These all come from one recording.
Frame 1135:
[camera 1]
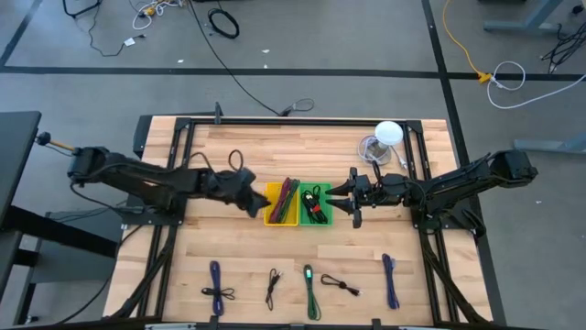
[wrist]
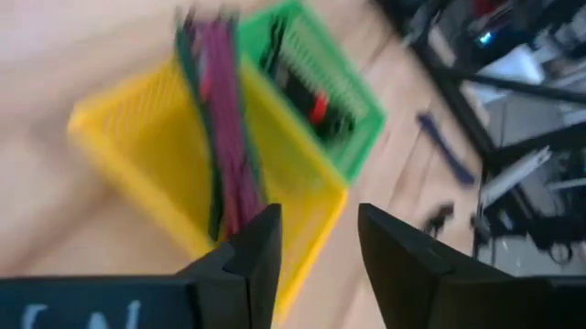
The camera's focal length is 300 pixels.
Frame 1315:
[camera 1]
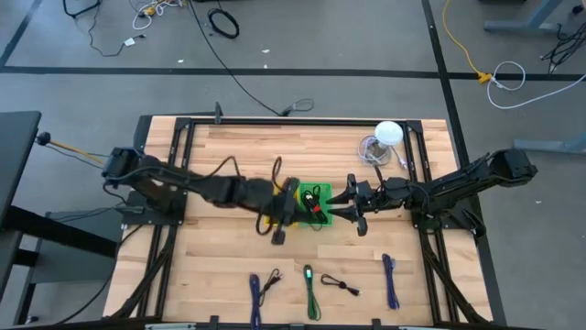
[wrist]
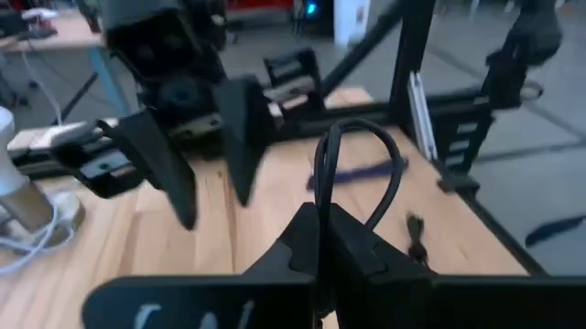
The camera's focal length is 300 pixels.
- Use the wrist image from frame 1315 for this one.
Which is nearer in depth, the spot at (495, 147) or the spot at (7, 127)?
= spot at (7, 127)
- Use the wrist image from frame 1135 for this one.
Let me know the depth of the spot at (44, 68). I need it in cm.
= 18.1
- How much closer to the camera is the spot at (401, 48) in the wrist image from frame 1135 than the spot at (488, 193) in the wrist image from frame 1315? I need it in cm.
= 98.0
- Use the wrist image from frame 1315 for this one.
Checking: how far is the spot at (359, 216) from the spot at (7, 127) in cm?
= 43.0
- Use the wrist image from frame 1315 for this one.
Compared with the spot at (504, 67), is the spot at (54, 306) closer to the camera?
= yep
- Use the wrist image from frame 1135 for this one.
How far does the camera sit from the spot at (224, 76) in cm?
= 15.5
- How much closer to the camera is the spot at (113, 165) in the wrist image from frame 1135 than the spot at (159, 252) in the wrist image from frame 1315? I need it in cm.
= 23.7
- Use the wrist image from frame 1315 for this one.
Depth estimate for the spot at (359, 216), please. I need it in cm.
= 41.2
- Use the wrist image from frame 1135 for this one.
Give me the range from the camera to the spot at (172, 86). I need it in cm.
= 19.0
